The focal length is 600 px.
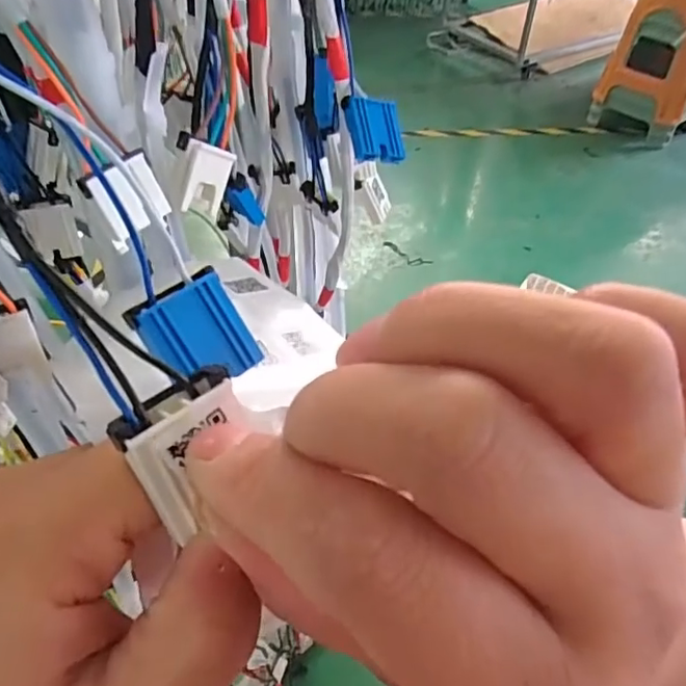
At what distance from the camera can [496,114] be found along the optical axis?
2440 millimetres

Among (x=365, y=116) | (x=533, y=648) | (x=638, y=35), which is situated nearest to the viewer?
(x=533, y=648)

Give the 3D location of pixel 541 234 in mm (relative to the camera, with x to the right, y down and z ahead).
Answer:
(636, -349, 1923)

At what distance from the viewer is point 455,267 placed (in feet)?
5.812

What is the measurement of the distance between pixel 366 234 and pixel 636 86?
47.25 inches

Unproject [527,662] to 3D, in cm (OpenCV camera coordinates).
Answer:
(2.6, 4.5, 8.4)

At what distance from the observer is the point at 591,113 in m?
2.438

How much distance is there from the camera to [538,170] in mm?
2068

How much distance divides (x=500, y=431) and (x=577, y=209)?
2.131 m

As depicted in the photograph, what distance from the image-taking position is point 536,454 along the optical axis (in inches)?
3.07

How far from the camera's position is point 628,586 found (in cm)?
8.5

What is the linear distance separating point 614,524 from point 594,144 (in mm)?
2526

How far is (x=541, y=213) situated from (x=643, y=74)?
0.745 metres

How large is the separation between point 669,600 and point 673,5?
256.5cm

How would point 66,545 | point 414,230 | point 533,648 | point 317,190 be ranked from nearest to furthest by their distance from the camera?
point 533,648 < point 66,545 < point 317,190 < point 414,230

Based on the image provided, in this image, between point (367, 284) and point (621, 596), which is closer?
point (621, 596)

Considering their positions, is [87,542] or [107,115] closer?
[87,542]

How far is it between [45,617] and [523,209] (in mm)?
2165

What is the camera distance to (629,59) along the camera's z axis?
227.7 cm

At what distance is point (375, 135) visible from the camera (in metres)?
0.251

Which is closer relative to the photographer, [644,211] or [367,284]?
[367,284]

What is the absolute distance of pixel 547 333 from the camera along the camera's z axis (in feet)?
0.255

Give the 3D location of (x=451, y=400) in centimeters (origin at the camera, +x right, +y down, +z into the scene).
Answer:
(1.4, 0.7, 7.5)
